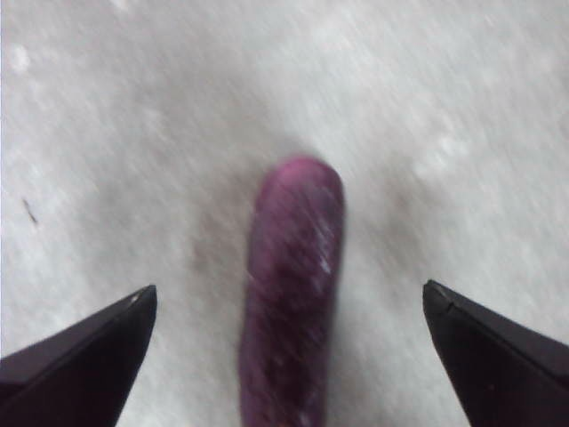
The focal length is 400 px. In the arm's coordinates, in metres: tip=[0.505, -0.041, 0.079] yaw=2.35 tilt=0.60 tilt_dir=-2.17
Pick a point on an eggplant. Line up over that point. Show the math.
Eggplant: pixel (292, 284)
Spot straight below the gripper: (300, 297)
Gap right in the image ≈ -0.003 m
Gap up in the image ≈ 0.006 m
Image right, in the arm's axes = (cos(yaw), sin(yaw)) = (cos(2.35), sin(2.35)) = (-0.703, 0.711)
Image up, in the arm's axes = (-sin(yaw), cos(yaw)) = (-0.711, -0.703)
Move = gap right × image right + gap up × image up = -0.003 × (-0.703, 0.711) + 0.006 × (-0.711, -0.703) = (-0.002, -0.006) m
New position = tip + move = (0.505, -0.041) + (-0.002, -0.006) = (0.503, -0.047) m
Length of the move = √((-0.002)² + (-0.006)²) = 0.006 m
Lined up already (within 0.02 m)? 0.006 < 0.02, so yes
